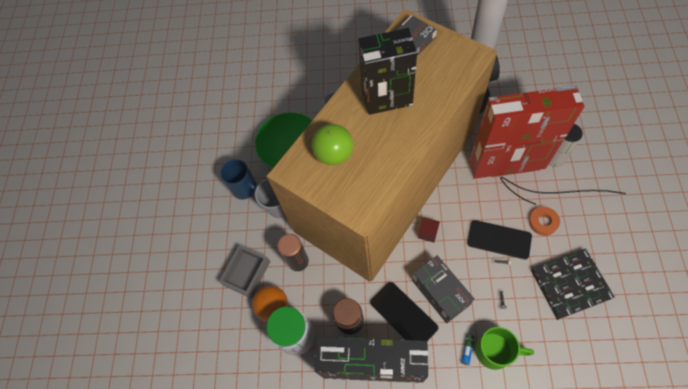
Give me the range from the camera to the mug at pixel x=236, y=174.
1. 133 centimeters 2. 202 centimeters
1
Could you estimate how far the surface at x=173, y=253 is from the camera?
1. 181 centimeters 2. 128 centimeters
2
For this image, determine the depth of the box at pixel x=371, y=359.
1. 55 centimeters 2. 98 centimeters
2
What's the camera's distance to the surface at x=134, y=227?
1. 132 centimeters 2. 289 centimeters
1
